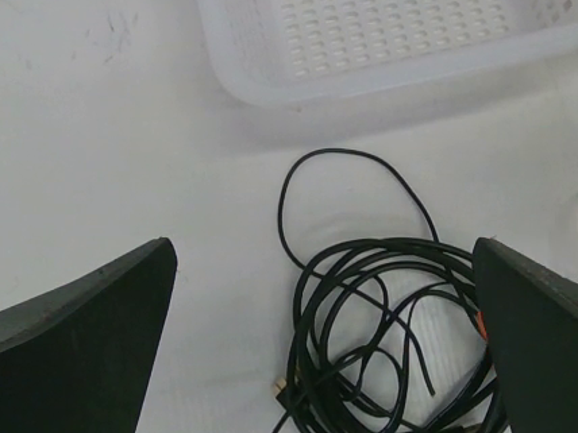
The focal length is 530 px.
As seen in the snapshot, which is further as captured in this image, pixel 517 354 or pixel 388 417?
pixel 388 417

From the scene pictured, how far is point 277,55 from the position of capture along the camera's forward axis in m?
0.398

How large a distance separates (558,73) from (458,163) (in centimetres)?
10.9

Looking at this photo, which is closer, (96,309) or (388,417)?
(96,309)

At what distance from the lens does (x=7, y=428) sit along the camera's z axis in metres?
0.078

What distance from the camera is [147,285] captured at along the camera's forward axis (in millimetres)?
132

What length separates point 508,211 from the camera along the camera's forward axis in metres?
0.365

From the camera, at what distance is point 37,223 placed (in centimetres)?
39.8

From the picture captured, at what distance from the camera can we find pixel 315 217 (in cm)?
37.8

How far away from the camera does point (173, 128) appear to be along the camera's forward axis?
40.4 cm

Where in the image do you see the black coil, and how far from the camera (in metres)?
(385, 359), 0.351 metres

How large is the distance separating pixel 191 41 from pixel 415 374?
0.982 ft

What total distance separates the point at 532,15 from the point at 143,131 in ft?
1.004

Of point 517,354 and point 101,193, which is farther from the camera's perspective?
point 101,193

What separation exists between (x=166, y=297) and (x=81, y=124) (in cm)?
30.7

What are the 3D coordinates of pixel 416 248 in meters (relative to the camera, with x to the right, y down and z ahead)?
(0.083, 0.021, 0.341)

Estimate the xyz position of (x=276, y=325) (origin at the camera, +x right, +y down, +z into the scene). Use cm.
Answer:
(-0.8, 7.4, 36.4)

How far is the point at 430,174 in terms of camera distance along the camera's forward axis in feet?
1.236
